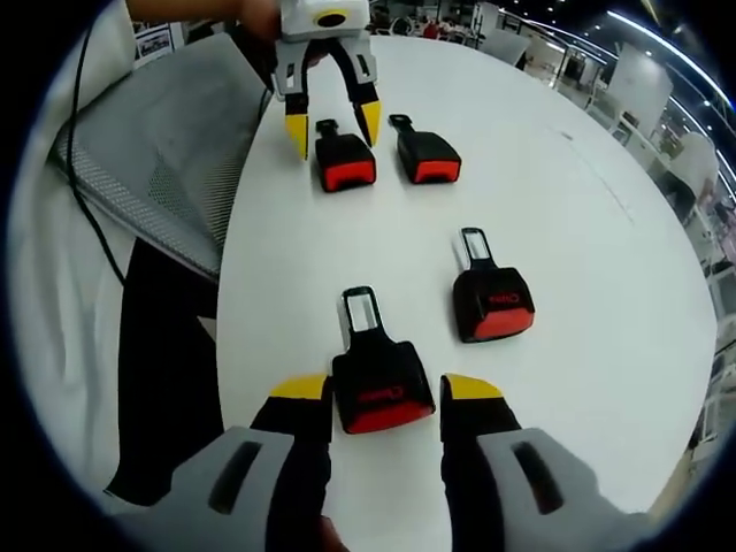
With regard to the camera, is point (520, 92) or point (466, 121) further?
point (520, 92)

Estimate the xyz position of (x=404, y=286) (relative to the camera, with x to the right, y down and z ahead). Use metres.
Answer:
(0.022, 0.008, 0.177)

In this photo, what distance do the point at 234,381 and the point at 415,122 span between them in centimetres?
38.9

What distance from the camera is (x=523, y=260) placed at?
0.195 metres

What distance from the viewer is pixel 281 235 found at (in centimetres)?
19.7

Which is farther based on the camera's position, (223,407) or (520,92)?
(520,92)

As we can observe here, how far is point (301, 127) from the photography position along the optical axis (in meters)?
0.190

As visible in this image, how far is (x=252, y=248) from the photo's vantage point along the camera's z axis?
0.618 ft

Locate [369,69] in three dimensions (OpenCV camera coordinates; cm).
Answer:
(-0.5, -19.6, 17.0)

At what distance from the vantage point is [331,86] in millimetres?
401

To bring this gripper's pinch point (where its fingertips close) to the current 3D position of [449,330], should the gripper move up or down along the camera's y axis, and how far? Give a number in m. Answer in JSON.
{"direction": "up", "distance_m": 0.024}

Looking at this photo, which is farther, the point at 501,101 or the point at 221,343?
the point at 501,101

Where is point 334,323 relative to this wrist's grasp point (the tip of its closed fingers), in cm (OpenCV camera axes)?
(-3.1, -3.0, 3.5)

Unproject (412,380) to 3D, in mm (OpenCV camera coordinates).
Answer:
(20, 56, 123)

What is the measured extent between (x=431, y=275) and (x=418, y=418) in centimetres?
10.4

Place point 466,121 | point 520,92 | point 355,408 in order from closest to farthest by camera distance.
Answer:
point 355,408 < point 466,121 < point 520,92

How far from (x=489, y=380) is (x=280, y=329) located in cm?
14.8

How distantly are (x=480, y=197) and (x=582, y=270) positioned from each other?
144 millimetres

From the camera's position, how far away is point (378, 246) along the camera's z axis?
0.194 meters

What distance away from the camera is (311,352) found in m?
0.150

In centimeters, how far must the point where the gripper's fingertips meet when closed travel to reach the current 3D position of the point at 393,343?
2.8

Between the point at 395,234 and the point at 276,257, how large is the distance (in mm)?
99

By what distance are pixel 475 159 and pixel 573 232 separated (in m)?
0.158

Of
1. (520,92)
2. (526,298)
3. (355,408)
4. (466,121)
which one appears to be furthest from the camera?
(520,92)

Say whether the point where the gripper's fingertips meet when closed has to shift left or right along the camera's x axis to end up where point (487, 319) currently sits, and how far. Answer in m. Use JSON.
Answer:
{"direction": "right", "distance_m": 0.067}

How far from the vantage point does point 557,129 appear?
0.401 metres

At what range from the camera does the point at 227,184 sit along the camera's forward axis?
24.0 centimetres
